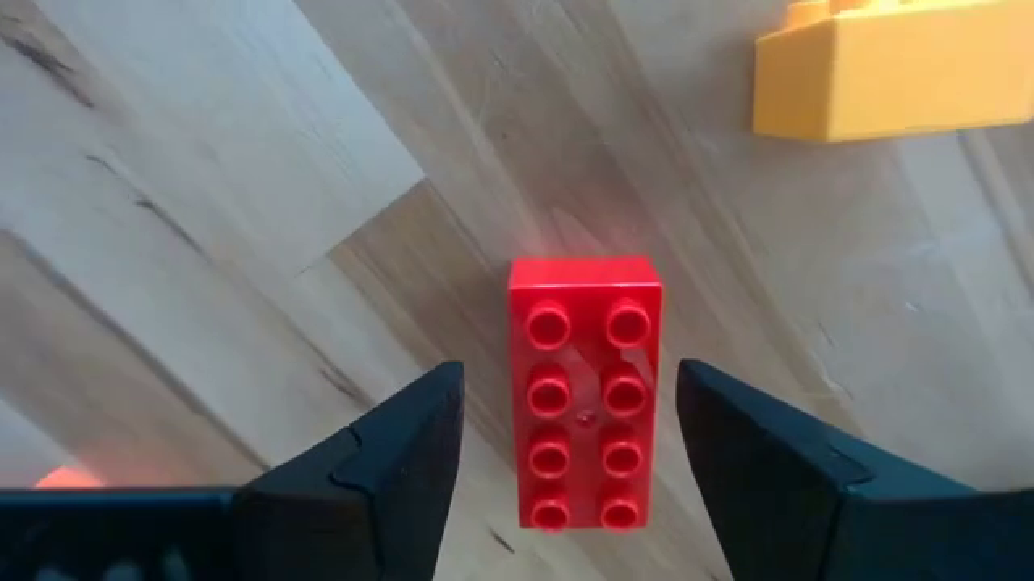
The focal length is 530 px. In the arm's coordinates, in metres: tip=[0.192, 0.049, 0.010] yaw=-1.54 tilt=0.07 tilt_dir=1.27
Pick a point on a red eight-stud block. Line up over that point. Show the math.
Red eight-stud block: at (585, 413)
Where the gripper would land: (578, 379)
Error right in the image ≈ 0.002 m
Error up in the image ≈ -0.008 m
Image right, in the arm's axes = (cos(yaw), sin(yaw)) = (cos(-1.54), sin(-1.54)) = (0.031, -1.000)
Image up, in the arm's axes = (-sin(yaw), cos(yaw)) = (1.000, 0.031)
Move = error right × image right + error up × image up = 0.002 × (0.031, -1.000) + (-0.008) × (1.000, 0.031) = (-0.008, -0.002) m
Target = tip + move = (0.192, 0.049) + (-0.008, -0.002) = (0.184, 0.047) m
Distance to move = √((-0.008)² + (-0.002)²) = 0.008 m
Lined up to begin with (within 0.02 m)? 0.008 < 0.02, so yes
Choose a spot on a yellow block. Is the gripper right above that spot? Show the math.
Yellow block: at (887, 66)
Where the gripper would land: (578, 379)
Error right in the image ≈ 0.045 m
Error up in the image ≈ 0.060 m
Image right, in the arm's axes = (cos(yaw), sin(yaw)) = (cos(-1.54), sin(-1.54)) = (0.031, -1.000)
Image up, in the arm's axes = (-sin(yaw), cos(yaw)) = (1.000, 0.031)
Move = error right × image right + error up × image up = 0.045 × (0.031, -1.000) + 0.060 × (1.000, 0.031) = (0.061, -0.043) m
Target = tip + move = (0.192, 0.049) + (0.061, -0.043) = (0.253, 0.006) m
Distance to move = √(0.061² + (-0.043)²) = 0.075 m
Lined up (within 0.02 m)? 0.075 ≥ 0.02, so no
